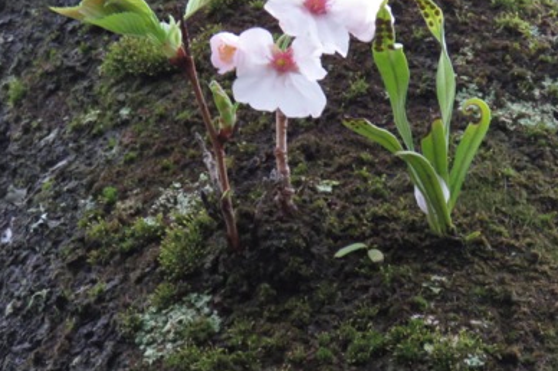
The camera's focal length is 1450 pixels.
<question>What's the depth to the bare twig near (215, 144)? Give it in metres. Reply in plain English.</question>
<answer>The bare twig near (215, 144) is at a depth of 0.443 m.</answer>
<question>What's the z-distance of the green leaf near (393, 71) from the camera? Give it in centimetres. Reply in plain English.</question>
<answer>In camera coordinates, the green leaf near (393, 71) has a depth of 44.9 cm.</answer>
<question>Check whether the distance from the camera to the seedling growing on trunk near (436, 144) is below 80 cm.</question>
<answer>yes</answer>
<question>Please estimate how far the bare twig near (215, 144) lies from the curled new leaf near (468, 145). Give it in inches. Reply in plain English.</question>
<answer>The straight-line distance between the bare twig near (215, 144) and the curled new leaf near (468, 145) is 3.1 in.</answer>
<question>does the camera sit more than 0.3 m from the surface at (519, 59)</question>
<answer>yes</answer>
